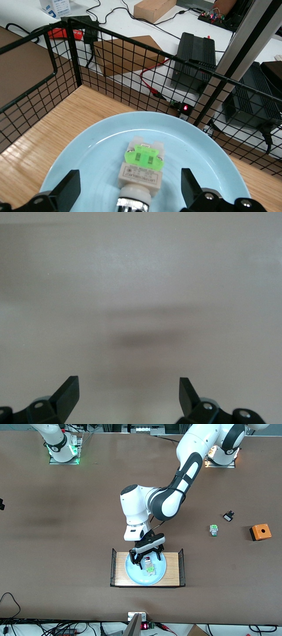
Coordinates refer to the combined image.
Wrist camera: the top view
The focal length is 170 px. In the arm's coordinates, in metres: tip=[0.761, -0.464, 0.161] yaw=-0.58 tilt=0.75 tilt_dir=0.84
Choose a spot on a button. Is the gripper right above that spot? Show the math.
Button: pixel (142, 167)
Where the gripper would land: (131, 172)
Offset right in the image ≈ 0.008 m
Offset up in the image ≈ -0.001 m
Image right, in the arm's axes = (cos(yaw), sin(yaw)) = (cos(-0.58), sin(-0.58)) = (0.836, -0.548)
Image up, in the arm's axes = (-sin(yaw), cos(yaw)) = (0.548, 0.836)
Move = offset right * image right + offset up * image up = 0.008 * (0.836, -0.548) + (-0.001) * (0.548, 0.836) = (0.006, -0.005) m
New position = tip + move = (0.761, -0.464) + (0.006, -0.005) = (0.767, -0.469) m
Distance to move = sqrt(0.006^2 + (-0.005)^2) = 0.008 m
Lined up (within 0.02 m)? 0.008 < 0.02, so yes
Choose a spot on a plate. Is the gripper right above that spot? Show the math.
Plate: pixel (87, 152)
Where the gripper would land: (131, 172)
Offset right in the image ≈ -0.046 m
Offset up in the image ≈ 0.020 m
Image right, in the arm's axes = (cos(yaw), sin(yaw)) = (cos(-0.58), sin(-0.58)) = (0.836, -0.548)
Image up, in the arm's axes = (-sin(yaw), cos(yaw)) = (0.548, 0.836)
Move = offset right * image right + offset up * image up = -0.046 * (0.836, -0.548) + 0.020 * (0.548, 0.836) = (-0.027, 0.042) m
New position = tip + move = (0.761, -0.464) + (-0.027, 0.042) = (0.734, -0.422) m
Distance to move = sqrt((-0.027)^2 + 0.042^2) = 0.050 m
Lined up (within 0.02 m)? 0.050 >= 0.02, so no
